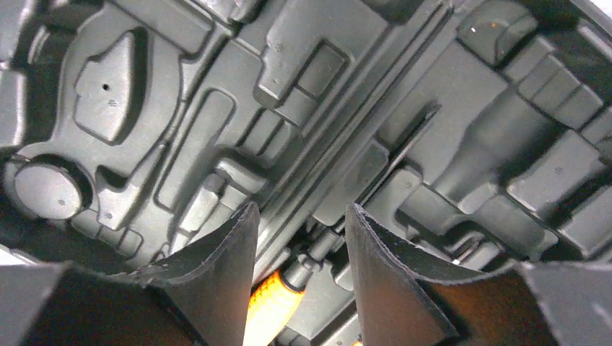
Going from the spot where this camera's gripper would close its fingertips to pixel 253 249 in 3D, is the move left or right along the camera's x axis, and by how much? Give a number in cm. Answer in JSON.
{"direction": "left", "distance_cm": 2.1}

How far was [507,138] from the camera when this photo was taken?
15.0 centimetres

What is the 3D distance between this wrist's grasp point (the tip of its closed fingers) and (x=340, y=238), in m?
0.035

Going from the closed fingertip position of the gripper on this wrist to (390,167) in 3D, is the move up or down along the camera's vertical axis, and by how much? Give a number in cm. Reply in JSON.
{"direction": "up", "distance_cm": 2.0}

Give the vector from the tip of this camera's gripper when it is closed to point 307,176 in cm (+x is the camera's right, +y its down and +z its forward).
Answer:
(0.3, -1.6, 0.6)

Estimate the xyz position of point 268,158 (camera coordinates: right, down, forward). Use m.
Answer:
(-0.019, -0.008, 0.160)

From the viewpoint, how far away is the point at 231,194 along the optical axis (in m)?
0.163

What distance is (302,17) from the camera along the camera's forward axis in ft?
0.432

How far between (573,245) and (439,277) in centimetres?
15.2

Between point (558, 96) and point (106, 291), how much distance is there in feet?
0.606

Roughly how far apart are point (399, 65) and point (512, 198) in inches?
3.63

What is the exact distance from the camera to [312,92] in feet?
0.469

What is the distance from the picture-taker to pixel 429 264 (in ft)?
0.255

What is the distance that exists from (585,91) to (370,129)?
0.098 meters

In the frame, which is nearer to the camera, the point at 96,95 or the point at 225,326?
the point at 225,326

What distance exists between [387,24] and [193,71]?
0.089 meters

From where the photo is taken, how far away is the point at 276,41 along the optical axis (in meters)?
0.136

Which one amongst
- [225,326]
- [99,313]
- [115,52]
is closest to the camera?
[99,313]

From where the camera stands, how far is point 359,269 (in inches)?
4.50

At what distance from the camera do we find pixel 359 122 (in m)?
0.145

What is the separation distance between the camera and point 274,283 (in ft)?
0.584

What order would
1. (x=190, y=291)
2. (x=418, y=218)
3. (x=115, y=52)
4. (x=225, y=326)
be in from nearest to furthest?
(x=190, y=291) → (x=225, y=326) → (x=115, y=52) → (x=418, y=218)

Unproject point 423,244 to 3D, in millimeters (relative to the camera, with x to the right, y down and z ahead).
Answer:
(63, 38, 165)

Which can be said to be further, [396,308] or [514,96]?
[514,96]

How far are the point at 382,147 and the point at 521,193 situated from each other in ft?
0.247

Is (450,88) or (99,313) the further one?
(450,88)

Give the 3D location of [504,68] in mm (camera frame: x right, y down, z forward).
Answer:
(91, -48, 140)
